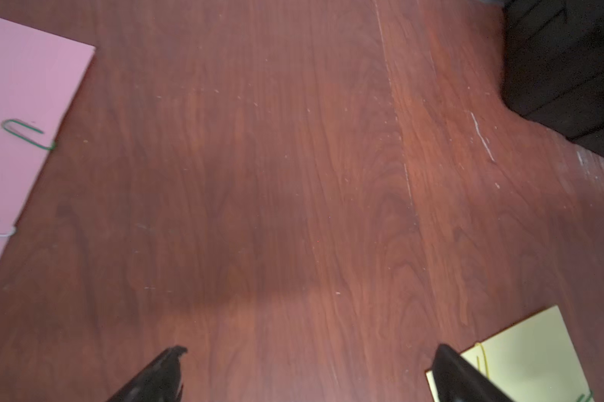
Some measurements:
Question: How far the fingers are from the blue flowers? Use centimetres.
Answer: No blue flowers in view, so I can't say.

Question: Can you see a black toolbox? (Y/N)
Answer: Y.

